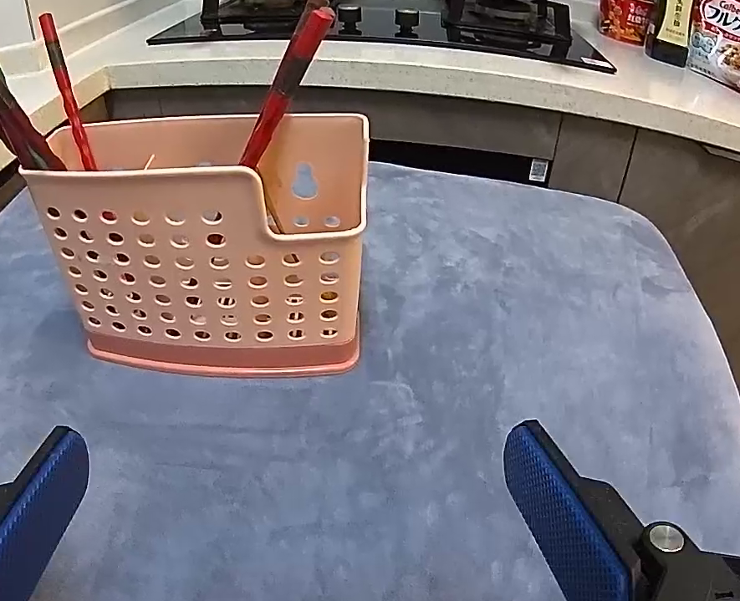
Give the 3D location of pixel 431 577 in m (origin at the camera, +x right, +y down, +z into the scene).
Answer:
(0.035, 0.137, 0.232)

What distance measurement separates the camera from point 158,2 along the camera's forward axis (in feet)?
3.216

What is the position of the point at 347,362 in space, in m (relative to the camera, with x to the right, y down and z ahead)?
(-0.014, 0.039, 0.328)

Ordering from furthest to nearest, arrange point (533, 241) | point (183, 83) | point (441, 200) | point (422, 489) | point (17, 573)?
point (183, 83) > point (441, 200) > point (533, 241) > point (422, 489) > point (17, 573)

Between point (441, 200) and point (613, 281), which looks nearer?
point (613, 281)

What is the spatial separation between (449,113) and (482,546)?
1.904 ft

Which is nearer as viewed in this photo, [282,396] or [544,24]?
[282,396]

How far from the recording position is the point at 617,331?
366mm

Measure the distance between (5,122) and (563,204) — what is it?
0.480m

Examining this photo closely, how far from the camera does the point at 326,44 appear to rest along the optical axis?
2.287ft

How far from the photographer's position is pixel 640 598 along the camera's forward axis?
0.059 meters

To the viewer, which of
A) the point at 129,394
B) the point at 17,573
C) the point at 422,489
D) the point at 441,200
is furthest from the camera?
the point at 441,200

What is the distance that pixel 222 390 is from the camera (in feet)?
1.013

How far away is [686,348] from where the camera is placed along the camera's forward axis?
0.352 metres

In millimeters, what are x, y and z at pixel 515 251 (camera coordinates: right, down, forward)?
(125, -41, 432)

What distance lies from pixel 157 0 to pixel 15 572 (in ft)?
4.077

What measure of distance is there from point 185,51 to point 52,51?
0.514 meters

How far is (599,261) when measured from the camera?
429mm

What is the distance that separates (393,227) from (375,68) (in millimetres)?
308

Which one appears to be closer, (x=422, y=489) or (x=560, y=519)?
(x=560, y=519)

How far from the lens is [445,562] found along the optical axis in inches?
9.36

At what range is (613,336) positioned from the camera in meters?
0.361

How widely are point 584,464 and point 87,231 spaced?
317 mm
